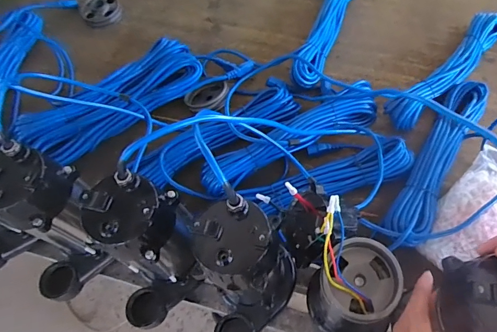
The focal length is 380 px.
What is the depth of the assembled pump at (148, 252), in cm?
50.3
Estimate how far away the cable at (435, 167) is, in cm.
66.2
